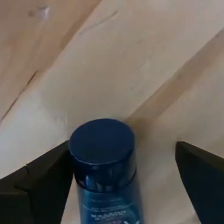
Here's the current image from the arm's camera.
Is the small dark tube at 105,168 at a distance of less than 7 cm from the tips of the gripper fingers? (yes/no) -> yes
